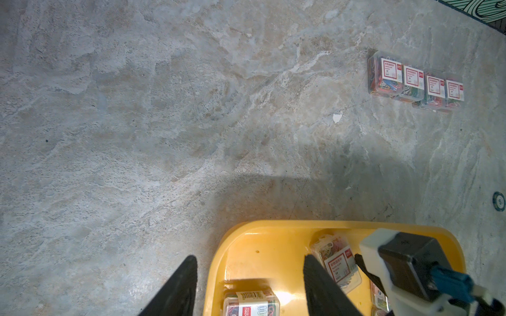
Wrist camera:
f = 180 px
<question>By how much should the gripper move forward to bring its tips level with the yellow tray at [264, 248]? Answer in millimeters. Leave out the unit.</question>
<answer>102</answer>
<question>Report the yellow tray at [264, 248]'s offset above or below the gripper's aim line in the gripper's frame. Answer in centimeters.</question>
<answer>11.8 down</answer>
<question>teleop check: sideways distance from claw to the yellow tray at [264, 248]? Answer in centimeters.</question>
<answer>2.0 to the right</answer>
